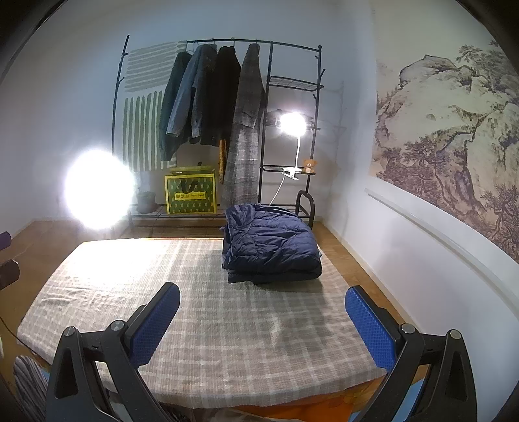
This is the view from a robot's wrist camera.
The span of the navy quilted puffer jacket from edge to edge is 291 mm.
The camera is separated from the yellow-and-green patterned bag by 1224 mm.
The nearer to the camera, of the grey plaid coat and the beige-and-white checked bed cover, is the beige-and-white checked bed cover.
